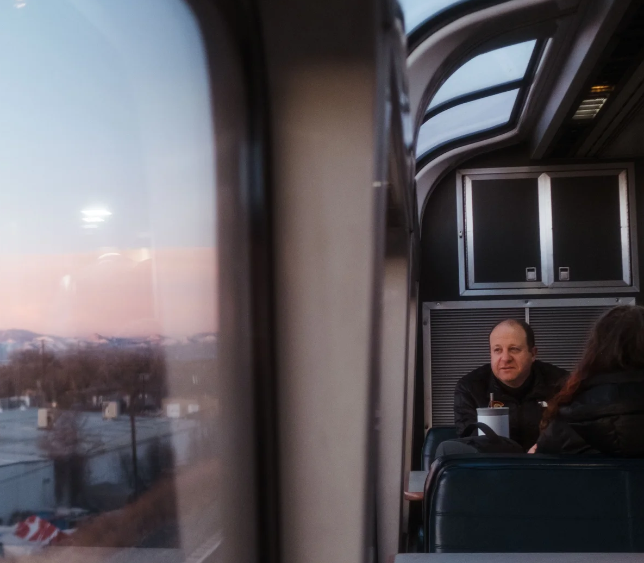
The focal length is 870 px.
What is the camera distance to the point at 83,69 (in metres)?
1.04

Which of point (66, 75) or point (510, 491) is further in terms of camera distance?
point (510, 491)

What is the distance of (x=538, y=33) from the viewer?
3.93m

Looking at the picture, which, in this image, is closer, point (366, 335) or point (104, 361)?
point (104, 361)

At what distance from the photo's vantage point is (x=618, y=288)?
19.7ft

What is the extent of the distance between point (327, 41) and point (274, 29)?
0.10 metres

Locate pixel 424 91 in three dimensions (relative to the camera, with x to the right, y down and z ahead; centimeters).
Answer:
(38, -71, 322)

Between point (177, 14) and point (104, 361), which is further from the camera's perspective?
point (177, 14)

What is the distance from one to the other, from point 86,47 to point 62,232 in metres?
0.25

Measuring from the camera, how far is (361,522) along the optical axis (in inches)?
66.0

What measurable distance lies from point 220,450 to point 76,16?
2.71 ft

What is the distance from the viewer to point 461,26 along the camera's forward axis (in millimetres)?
3397

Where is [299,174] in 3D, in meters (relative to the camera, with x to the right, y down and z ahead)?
(-0.04, -0.20, 1.64)

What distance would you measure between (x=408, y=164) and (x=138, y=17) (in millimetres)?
1771

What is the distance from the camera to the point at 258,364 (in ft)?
5.49

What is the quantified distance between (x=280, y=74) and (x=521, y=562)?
1039 mm

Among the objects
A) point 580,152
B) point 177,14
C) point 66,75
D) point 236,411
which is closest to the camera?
point 66,75

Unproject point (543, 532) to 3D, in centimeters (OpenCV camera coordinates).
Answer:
(57, 65, 226)

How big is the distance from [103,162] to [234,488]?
747 millimetres

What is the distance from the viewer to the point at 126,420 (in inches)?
46.5

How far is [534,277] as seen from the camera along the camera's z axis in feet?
20.1

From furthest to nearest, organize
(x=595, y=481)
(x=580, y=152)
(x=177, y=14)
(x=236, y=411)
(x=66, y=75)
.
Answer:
1. (x=580, y=152)
2. (x=595, y=481)
3. (x=236, y=411)
4. (x=177, y=14)
5. (x=66, y=75)

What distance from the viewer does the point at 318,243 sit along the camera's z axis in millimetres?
1654
